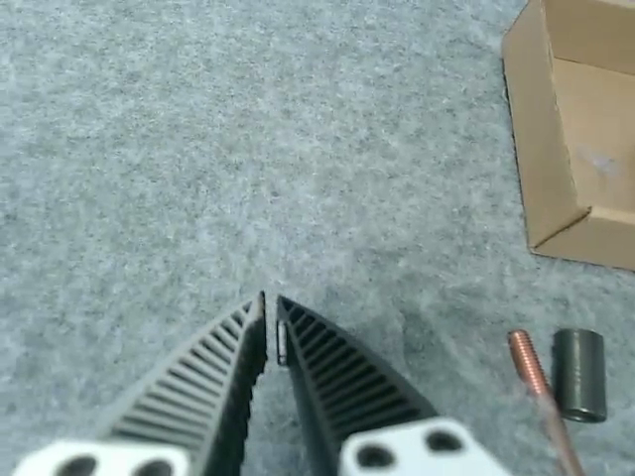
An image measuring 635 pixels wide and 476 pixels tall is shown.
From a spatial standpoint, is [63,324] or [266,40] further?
[266,40]

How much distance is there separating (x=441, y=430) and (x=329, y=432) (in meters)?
0.020

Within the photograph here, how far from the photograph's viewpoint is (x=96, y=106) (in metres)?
0.208

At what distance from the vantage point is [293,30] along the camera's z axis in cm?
24.3

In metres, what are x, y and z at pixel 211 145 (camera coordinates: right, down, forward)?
(-0.048, -0.044, 0.206)

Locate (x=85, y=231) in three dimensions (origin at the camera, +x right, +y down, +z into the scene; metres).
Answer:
(-0.093, -0.004, 0.182)

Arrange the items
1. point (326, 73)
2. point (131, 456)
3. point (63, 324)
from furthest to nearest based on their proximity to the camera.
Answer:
point (326, 73), point (63, 324), point (131, 456)

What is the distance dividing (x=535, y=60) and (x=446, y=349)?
0.517 ft

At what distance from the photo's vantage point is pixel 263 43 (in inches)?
9.27

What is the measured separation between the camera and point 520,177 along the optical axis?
23.0 cm

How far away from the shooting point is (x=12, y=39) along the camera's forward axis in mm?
219

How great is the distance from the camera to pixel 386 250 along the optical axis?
19.7cm

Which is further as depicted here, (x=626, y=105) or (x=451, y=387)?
(x=626, y=105)

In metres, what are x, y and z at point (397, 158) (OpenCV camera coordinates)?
(0.039, -0.040, 0.215)

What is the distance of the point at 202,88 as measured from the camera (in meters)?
0.218

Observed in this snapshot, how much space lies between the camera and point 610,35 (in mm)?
266

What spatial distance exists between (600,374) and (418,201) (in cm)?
10.1

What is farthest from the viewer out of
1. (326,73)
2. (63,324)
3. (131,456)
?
(326,73)

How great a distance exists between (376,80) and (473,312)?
5.04 inches

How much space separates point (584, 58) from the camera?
0.912 feet

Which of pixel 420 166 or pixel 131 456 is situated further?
pixel 420 166

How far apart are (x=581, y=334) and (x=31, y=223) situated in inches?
8.96
